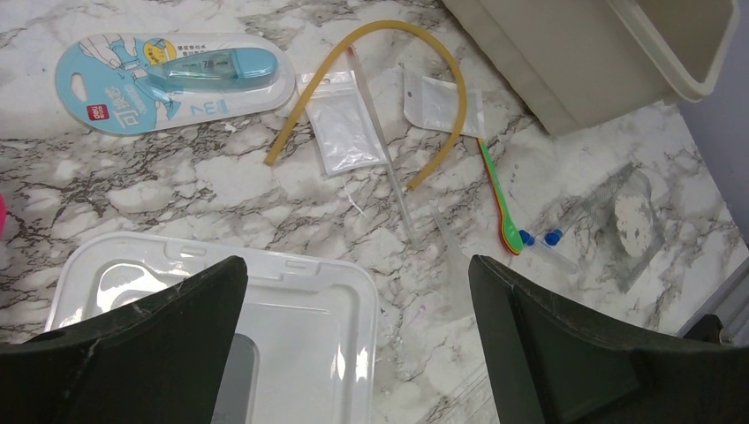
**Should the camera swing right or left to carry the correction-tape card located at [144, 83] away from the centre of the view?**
Right

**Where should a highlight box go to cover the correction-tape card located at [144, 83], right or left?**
Left

